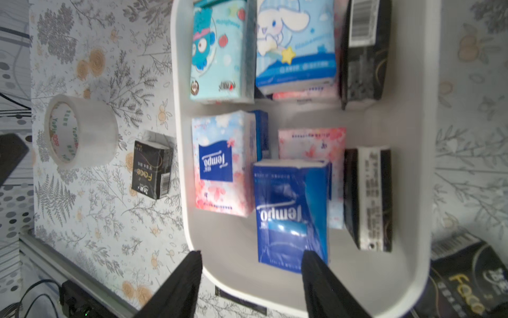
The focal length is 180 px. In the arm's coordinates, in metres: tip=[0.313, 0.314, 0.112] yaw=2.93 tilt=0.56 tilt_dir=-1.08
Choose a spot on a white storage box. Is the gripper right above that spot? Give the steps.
White storage box: at (230, 232)
Where the gripper would land: (271, 232)
Error right in the image: about -0.053 m
Error up in the image: about -0.024 m
Image right, in the arm's axes = (cos(yaw), sin(yaw)) = (cos(2.93), sin(2.93)) = (-0.978, 0.210)
Image up, in the arm's axes = (-sin(yaw), cos(yaw)) = (-0.210, -0.978)
Move = error right * image right + error up * image up = -0.053 * (-0.978, 0.210) + (-0.024) * (-0.210, -0.978) = (0.057, 0.012) m
Target = tip + move = (0.313, 0.314) + (0.057, 0.012) = (0.370, 0.326) m
Distance to move = sqrt(0.057^2 + 0.012^2) = 0.058 m
Lined up (within 0.02 m)? 0.058 >= 0.02, so no
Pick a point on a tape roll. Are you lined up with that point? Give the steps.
Tape roll: at (80, 120)
Where the gripper would land: (271, 232)
Error right in the image: about -0.265 m
Error up in the image: about 0.089 m
Image right, in the arm's axes = (cos(yaw), sin(yaw)) = (cos(2.93), sin(2.93)) = (-0.978, 0.210)
Image up, in the arm's axes = (-sin(yaw), cos(yaw)) = (-0.210, -0.978)
Move = error right * image right + error up * image up = -0.265 * (-0.978, 0.210) + 0.089 * (-0.210, -0.978) = (0.240, -0.143) m
Target = tip + move = (0.313, 0.314) + (0.240, -0.143) = (0.553, 0.171) m
Distance to move = sqrt(0.240^2 + (-0.143)^2) = 0.279 m
Lined up (within 0.02 m)? 0.279 >= 0.02, so no
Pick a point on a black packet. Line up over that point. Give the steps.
Black packet: at (152, 155)
Where the gripper would land: (271, 232)
Error right in the image: about -0.162 m
Error up in the image: about 0.048 m
Image right, in the arm's axes = (cos(yaw), sin(yaw)) = (cos(2.93), sin(2.93)) = (-0.978, 0.210)
Image up, in the arm's axes = (-sin(yaw), cos(yaw)) = (-0.210, -0.978)
Move = error right * image right + error up * image up = -0.162 * (-0.978, 0.210) + 0.048 * (-0.210, -0.978) = (0.148, -0.081) m
Target = tip + move = (0.313, 0.314) + (0.148, -0.081) = (0.461, 0.233) m
Distance to move = sqrt(0.148^2 + (-0.081)^2) = 0.169 m
Lined up before moving (within 0.02 m)? 0.169 >= 0.02, so no
